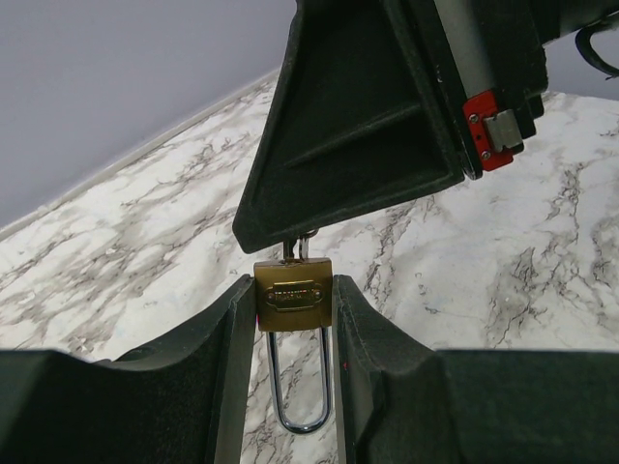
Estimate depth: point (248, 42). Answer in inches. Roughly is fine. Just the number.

26

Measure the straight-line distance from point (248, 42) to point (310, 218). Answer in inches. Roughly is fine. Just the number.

25

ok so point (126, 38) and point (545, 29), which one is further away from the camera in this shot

point (126, 38)

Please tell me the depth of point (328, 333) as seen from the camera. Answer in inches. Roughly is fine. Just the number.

6

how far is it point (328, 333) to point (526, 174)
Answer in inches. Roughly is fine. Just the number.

13

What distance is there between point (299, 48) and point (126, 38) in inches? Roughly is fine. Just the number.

21

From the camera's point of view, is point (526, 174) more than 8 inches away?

Yes

